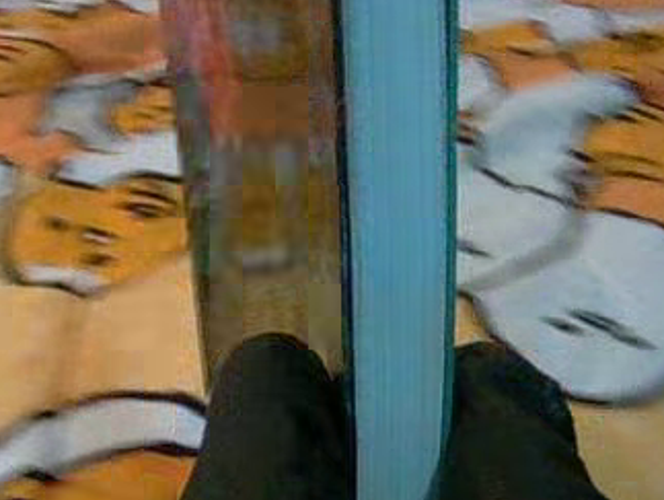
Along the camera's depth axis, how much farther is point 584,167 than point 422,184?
16.0 in
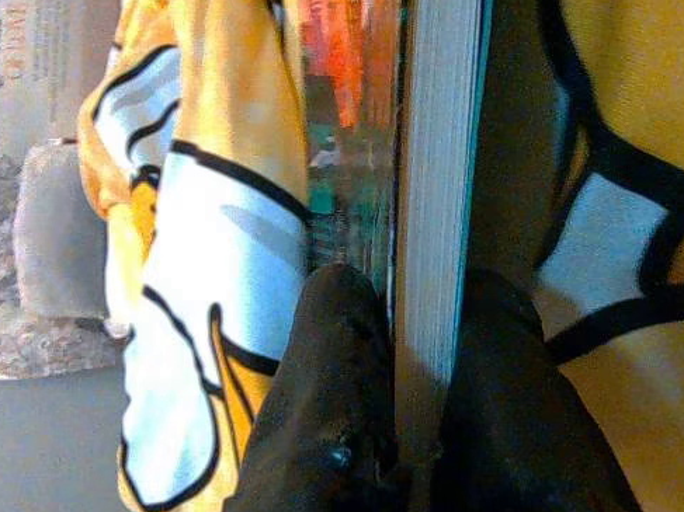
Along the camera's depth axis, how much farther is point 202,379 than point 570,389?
6.3 in
